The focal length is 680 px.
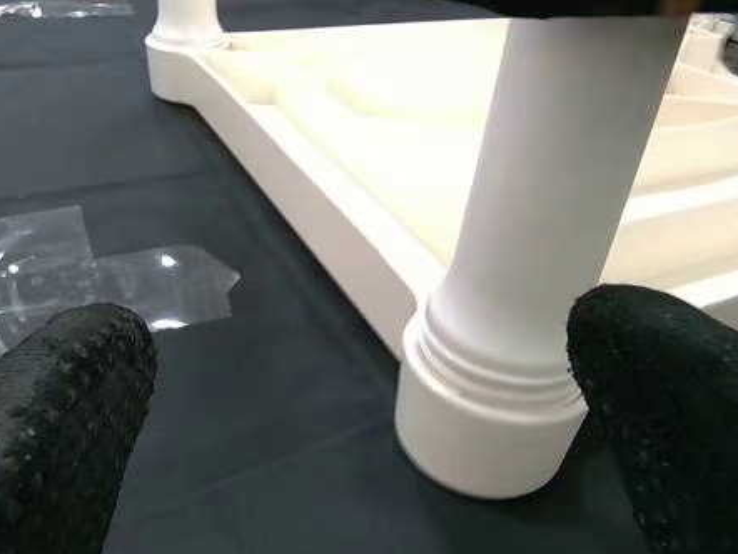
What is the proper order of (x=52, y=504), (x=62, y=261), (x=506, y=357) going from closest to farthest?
1. (x=52, y=504)
2. (x=506, y=357)
3. (x=62, y=261)

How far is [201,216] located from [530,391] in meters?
0.199

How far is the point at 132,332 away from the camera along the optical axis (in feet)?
0.301

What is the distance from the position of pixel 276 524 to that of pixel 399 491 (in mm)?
39

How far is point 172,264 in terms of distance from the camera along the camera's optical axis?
0.959ft

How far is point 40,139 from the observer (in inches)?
15.01

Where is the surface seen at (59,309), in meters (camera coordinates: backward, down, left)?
(-0.258, 0.013, 0.122)

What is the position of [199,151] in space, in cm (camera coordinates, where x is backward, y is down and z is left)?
(-38.9, -7.4, 9.9)

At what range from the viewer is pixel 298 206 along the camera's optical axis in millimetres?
311

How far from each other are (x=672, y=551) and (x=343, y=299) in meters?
0.210

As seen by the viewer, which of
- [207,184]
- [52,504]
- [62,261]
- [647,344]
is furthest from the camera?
[207,184]

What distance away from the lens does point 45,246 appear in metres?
0.293

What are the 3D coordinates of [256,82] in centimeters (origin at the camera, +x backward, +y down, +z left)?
(-41.5, -12.1, 7.0)

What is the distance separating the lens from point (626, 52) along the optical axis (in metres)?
0.136

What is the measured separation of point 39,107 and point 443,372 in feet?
1.154

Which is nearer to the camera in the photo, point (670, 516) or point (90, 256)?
point (670, 516)

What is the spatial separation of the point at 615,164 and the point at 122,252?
0.218 m

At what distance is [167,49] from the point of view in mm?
430

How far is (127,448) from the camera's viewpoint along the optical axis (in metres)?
0.090

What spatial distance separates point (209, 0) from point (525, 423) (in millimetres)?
358

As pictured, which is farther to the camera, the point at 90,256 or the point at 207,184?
the point at 207,184

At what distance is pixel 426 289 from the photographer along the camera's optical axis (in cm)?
23.3

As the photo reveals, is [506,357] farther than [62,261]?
No
